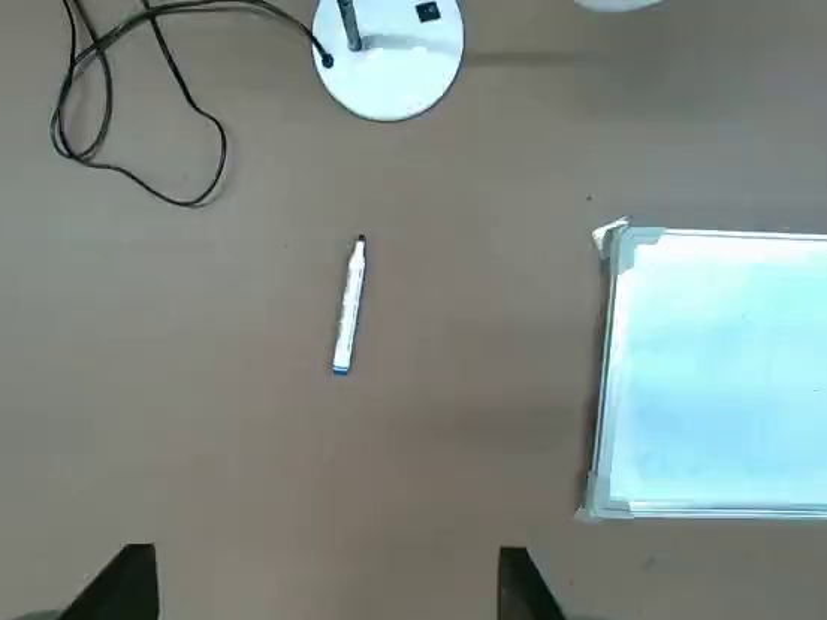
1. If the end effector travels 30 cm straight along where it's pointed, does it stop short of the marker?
Yes
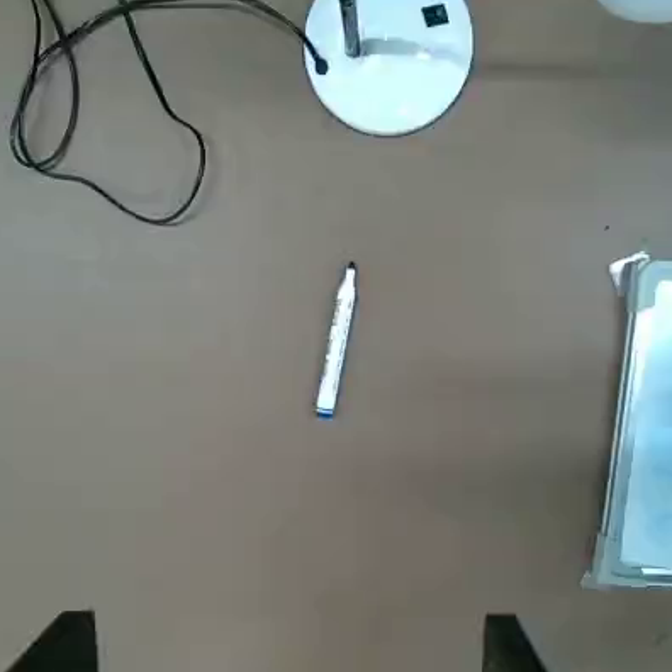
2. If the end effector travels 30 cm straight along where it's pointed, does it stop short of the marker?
Yes
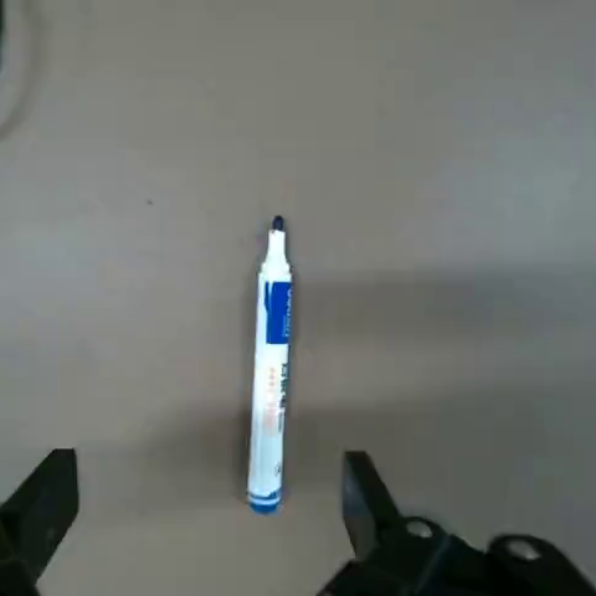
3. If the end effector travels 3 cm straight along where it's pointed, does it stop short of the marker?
Yes
